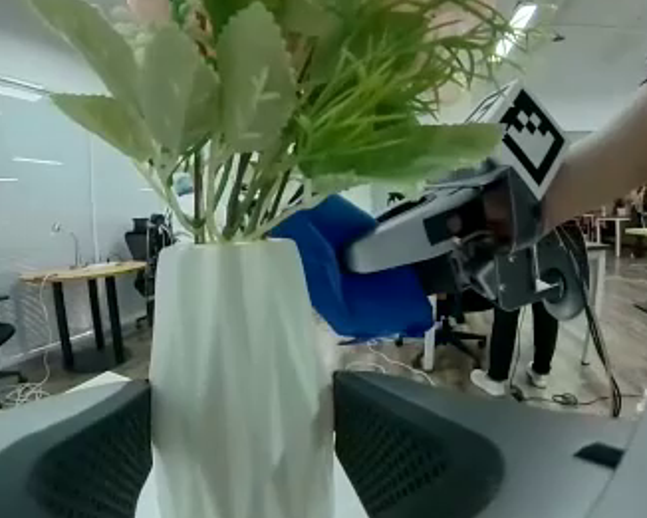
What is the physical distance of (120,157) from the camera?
258.1 cm

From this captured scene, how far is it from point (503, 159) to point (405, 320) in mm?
131

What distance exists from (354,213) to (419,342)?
7.797 feet

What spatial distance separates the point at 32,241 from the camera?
5.511 feet

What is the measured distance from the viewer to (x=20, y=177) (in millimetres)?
1539

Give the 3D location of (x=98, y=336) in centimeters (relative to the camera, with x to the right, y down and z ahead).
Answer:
(-185.1, 70.5, 203.3)

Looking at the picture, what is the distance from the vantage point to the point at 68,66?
5.956 feet

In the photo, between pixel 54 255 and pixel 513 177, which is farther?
pixel 54 255

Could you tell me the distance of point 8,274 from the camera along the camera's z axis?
1485mm

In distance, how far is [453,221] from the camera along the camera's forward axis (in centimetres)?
21.9

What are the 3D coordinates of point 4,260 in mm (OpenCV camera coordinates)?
(-2351, 59, 1450)

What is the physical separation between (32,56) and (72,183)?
125.0cm

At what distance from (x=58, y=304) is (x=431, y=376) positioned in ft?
8.421

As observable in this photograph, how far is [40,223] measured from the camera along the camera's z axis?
174.7 centimetres

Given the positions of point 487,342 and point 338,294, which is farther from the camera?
point 487,342

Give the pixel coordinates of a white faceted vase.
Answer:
(245, 451)

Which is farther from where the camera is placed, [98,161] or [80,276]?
[98,161]

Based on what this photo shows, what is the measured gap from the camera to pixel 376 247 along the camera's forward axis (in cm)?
21.2
